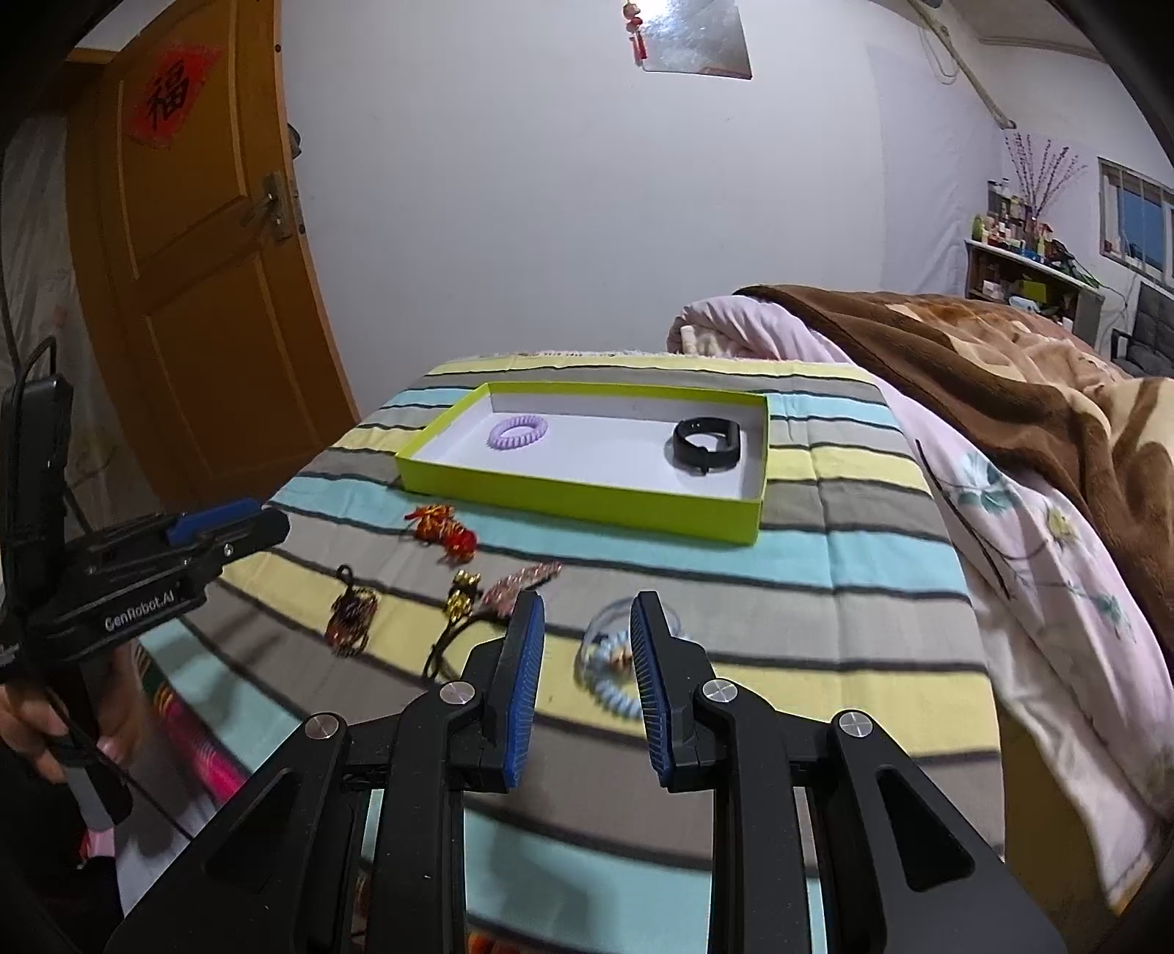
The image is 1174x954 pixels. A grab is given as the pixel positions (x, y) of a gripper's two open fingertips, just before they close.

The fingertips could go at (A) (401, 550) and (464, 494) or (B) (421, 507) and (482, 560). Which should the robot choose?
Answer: B

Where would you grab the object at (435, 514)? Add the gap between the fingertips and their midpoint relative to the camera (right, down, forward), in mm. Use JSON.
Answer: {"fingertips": [[401, 528], [486, 555]], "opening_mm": 81, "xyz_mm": [-97, 32, 296]}

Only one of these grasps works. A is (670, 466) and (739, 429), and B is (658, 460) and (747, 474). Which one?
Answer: A

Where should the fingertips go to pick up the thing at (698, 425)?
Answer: [[660, 445], [752, 450]]

